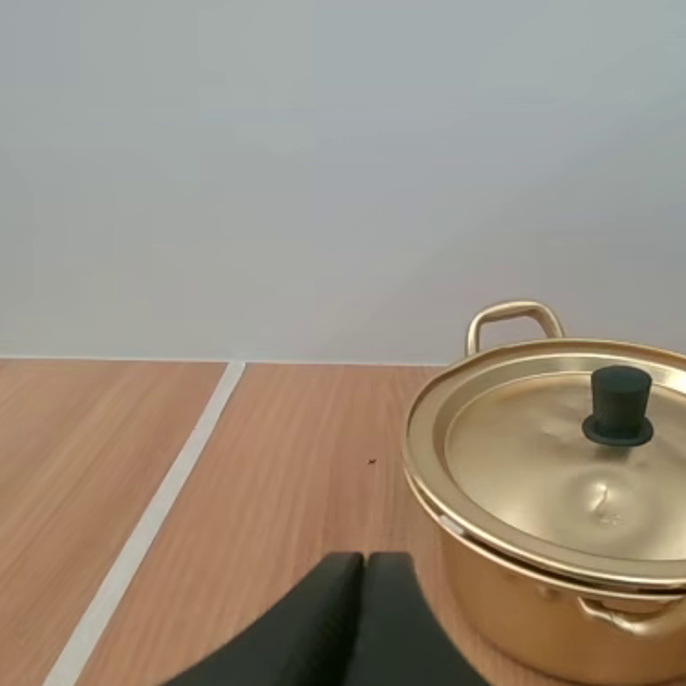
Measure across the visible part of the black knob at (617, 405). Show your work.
True size ≈ 3.2 cm
Opposite edges: (617, 364), (617, 445)
Apparent size = 445 − 364 = 81 px
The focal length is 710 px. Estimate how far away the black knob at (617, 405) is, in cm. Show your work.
Distance = focal length × true size / apparent size = 710 × 3.2 / 81 = 28.0 cm
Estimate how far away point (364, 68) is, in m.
0.40
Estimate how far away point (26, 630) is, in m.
0.29
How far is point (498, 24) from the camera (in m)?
0.39
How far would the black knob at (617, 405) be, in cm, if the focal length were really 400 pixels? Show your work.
Distance = focal length × true size / apparent size = 400 × 3.2 / 81 = 15.8 cm
